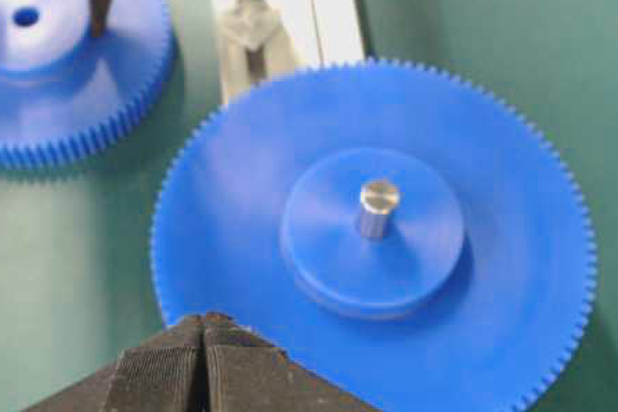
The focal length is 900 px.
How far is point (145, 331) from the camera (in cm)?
35.7
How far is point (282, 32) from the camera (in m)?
0.384
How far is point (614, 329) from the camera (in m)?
0.346
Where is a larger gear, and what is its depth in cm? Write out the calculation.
Position in the image: (447, 320)
Endpoints: (186, 145), (586, 321)
Apparent size = sqrt((586 - 186)**2 + (321 - 145)**2) = 437 px
Real size ~ 14.9 cm
Distance from the camera = focal length * real size / apparent size = 900 * 14.9 / 437 = 30.7 cm
